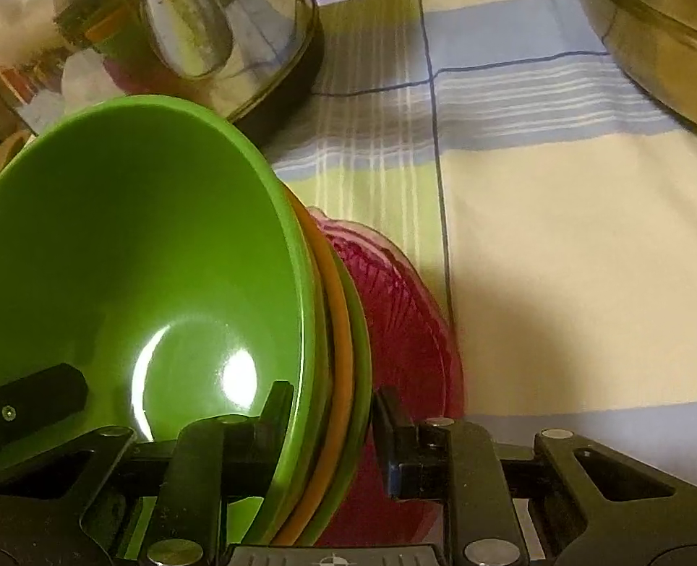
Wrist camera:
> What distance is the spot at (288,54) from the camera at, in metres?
0.315 m
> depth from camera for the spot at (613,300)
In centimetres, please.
21.8 cm
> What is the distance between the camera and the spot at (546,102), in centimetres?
28.4 cm
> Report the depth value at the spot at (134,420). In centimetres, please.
17.5 cm
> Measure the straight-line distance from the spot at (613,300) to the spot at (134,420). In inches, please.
7.9 in
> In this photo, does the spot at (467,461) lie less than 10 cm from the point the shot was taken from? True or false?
true
